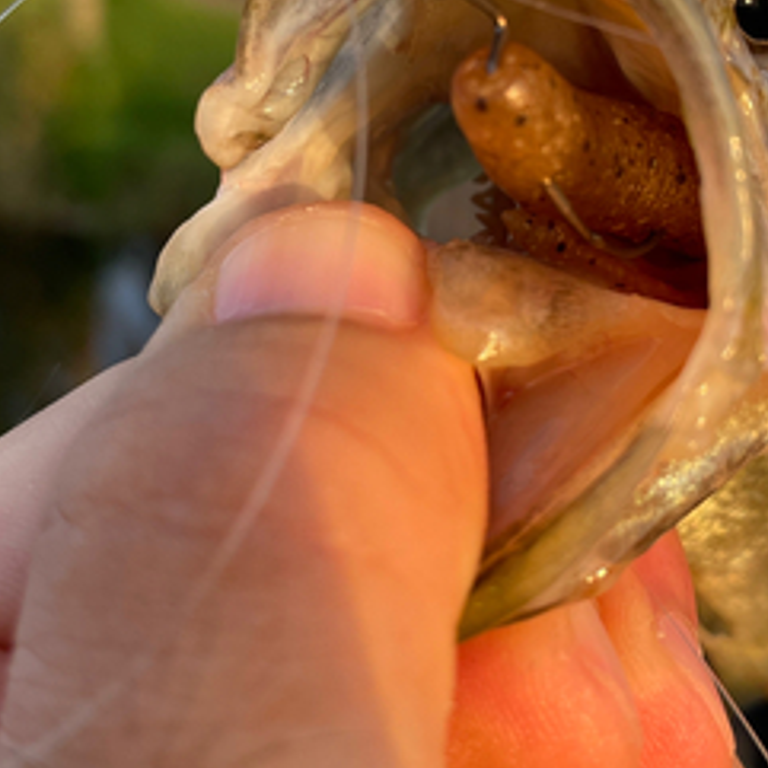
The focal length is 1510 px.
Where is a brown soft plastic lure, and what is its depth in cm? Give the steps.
Location: (584, 173)
Opposite edges: (460, 65), (702, 282)
Size in the image = √((702 − 460)² + (282 − 65)²) = 325 px
Real size ≈ 2.2 cm
Distance = focal length × real size ÷ size in the image = 1510 × 2.2 ÷ 325 = 10.2 cm
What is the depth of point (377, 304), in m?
0.095
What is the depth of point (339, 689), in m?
0.078
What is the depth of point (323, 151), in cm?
10.9
